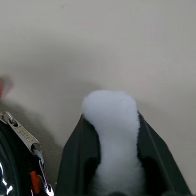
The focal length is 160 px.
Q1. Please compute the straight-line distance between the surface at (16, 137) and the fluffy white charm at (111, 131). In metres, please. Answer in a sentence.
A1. The real-world distance between the surface at (16, 137) and the fluffy white charm at (111, 131) is approximately 0.055 m.

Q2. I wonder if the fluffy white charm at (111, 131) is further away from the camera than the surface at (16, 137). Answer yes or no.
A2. no

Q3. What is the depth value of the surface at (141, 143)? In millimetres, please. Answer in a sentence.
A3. The surface at (141, 143) has a depth from the camera of 63 mm.

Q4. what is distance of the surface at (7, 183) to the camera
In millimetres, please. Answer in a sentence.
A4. In camera coordinates, the surface at (7, 183) has a depth of 78 mm.

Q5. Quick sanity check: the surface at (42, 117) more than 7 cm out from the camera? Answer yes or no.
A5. yes

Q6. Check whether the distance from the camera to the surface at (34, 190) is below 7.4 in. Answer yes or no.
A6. yes

